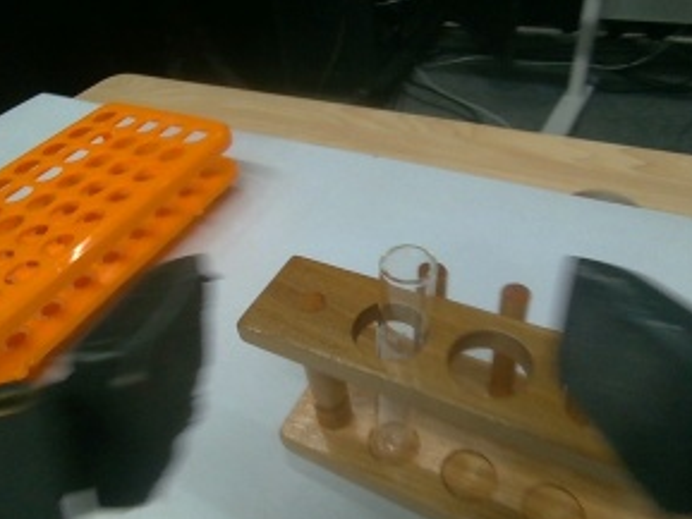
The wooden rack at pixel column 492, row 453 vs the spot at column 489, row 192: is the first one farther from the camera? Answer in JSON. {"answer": false}
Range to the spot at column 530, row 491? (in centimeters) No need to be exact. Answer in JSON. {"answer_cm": 18}
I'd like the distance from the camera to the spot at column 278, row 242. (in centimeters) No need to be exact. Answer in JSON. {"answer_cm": 32}
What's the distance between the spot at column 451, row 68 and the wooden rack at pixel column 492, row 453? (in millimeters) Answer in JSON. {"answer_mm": 1875}
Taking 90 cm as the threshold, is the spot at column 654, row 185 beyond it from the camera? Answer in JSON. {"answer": false}
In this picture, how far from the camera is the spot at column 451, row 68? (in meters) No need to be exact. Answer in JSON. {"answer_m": 1.88}
